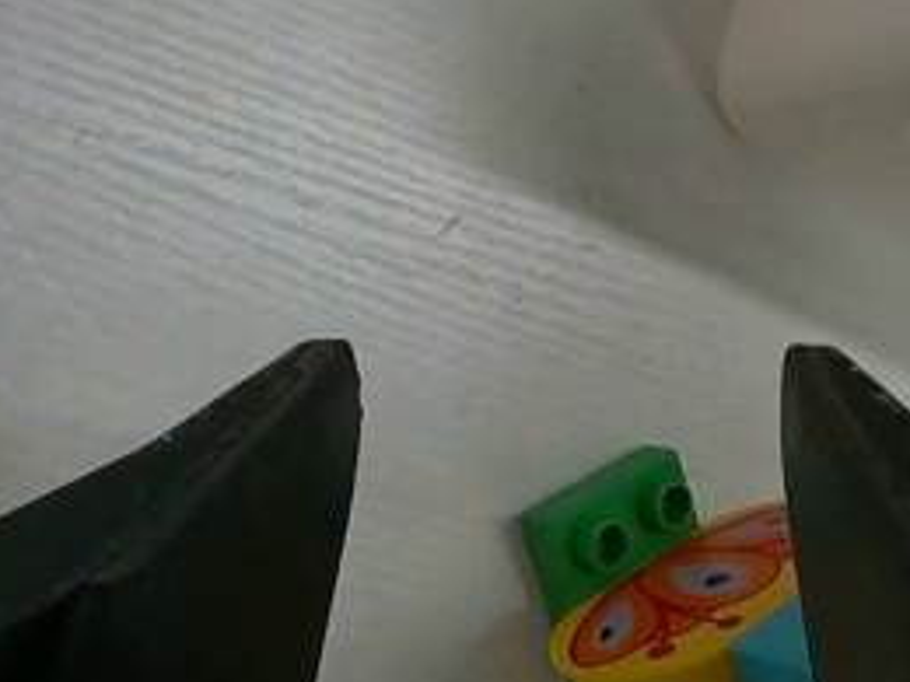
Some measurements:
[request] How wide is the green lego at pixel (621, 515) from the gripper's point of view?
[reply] roughly 1.8 centimetres
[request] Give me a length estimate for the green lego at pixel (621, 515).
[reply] 3.4 centimetres, roughly.
